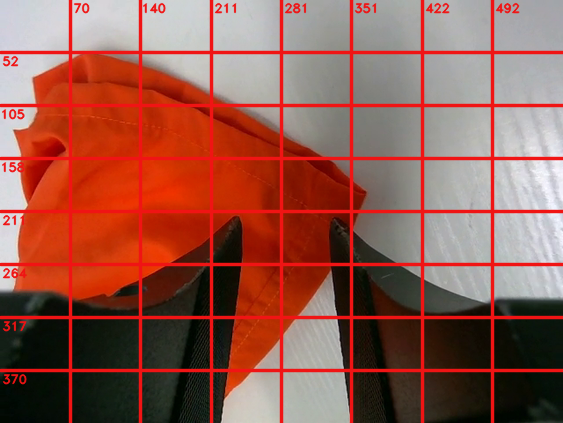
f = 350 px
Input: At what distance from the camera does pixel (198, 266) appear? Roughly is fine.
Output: 9 centimetres.
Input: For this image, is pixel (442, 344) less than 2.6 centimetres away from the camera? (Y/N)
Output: N.
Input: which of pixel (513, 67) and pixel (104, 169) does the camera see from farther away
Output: Pixel (104, 169).
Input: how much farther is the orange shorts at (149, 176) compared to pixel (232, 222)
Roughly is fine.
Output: 4 centimetres.
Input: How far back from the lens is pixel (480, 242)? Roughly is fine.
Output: 15 centimetres.
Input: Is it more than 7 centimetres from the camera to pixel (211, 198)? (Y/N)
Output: Y.
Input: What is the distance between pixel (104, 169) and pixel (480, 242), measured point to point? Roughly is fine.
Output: 19 centimetres.
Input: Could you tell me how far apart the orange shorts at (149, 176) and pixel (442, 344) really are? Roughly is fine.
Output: 17 centimetres.
